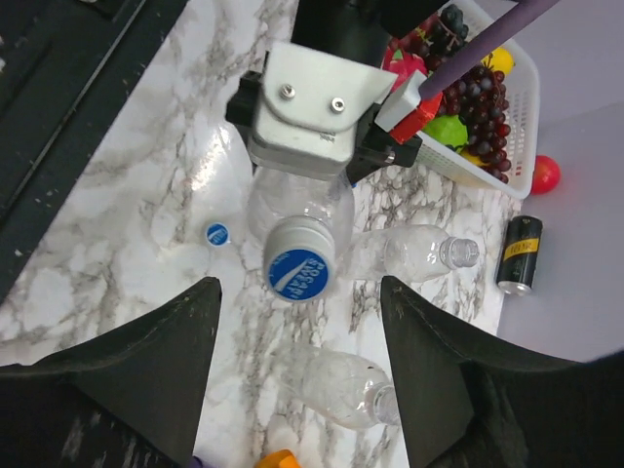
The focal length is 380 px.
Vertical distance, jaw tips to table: 0.307 meters
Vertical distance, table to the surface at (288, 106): 0.315 meters
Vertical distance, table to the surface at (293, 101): 0.315 meters
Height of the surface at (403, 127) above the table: 0.338 meters
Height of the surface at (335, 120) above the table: 0.321 meters
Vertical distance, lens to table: 0.438 meters
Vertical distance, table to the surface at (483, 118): 0.108 meters
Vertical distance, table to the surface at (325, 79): 0.319 meters
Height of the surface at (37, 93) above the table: 0.000 meters
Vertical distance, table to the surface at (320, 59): 0.318 meters
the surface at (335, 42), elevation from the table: 0.282 meters
